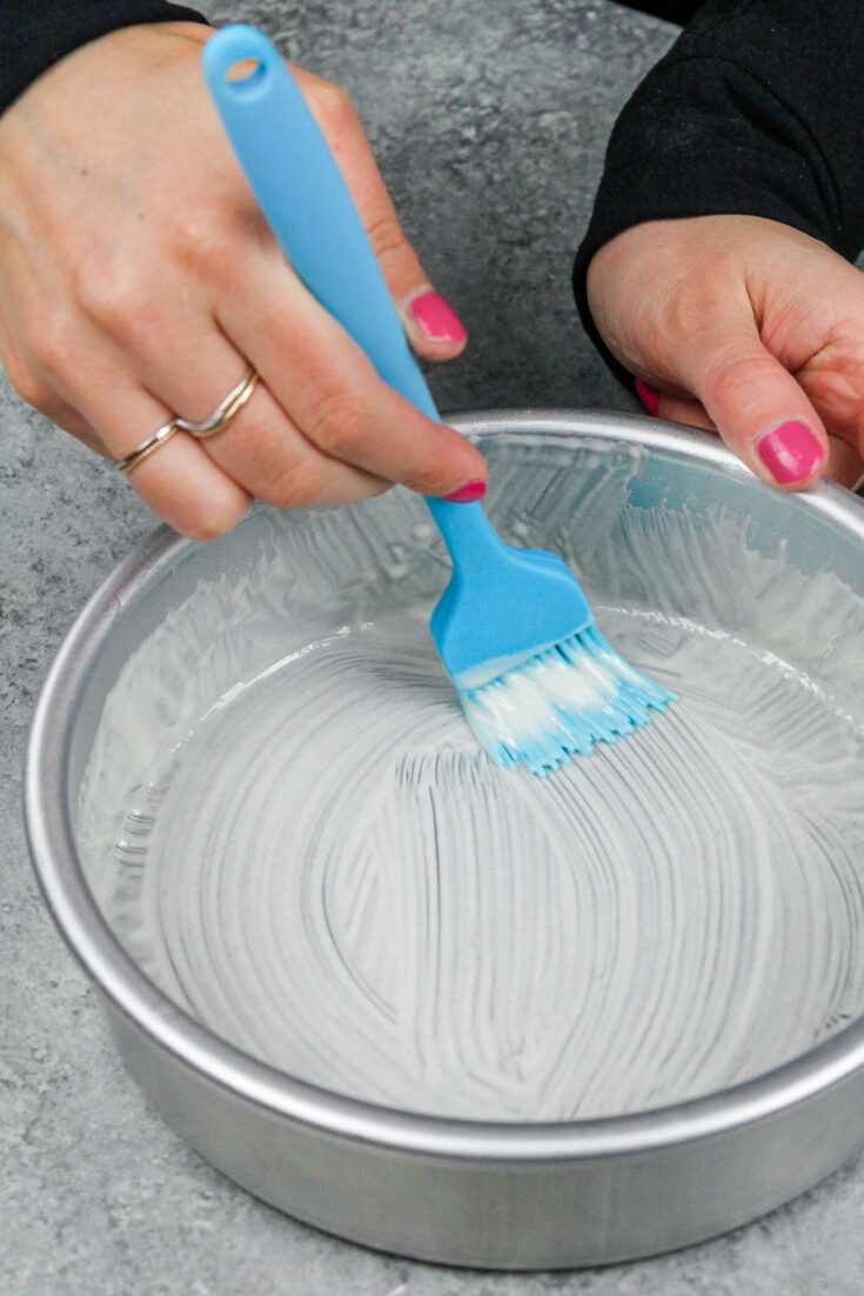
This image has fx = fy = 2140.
Estimate which is larger: the brush handle at (320, 229) or the blue silicone pastry brush.
The blue silicone pastry brush.

Is the blue silicone pastry brush or is the brush handle at (320, 229) the farther one from the camera?
The blue silicone pastry brush.

